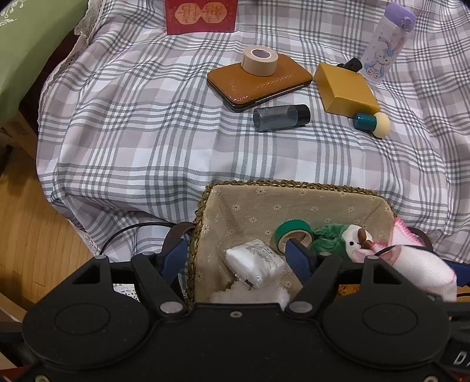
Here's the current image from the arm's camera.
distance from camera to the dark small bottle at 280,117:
24.4 cm
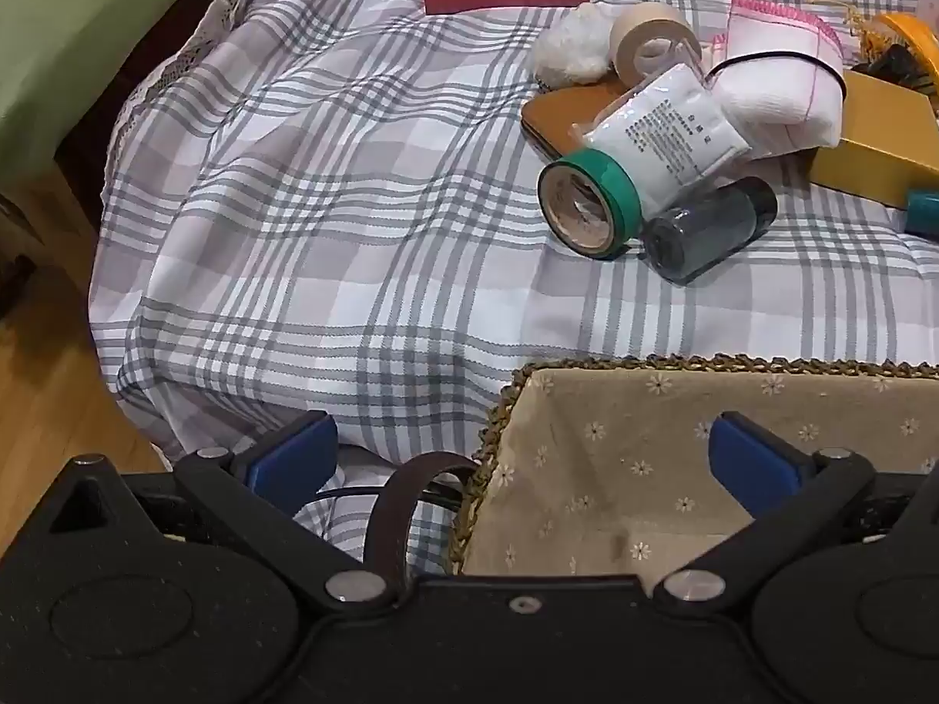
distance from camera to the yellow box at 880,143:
26.1 cm
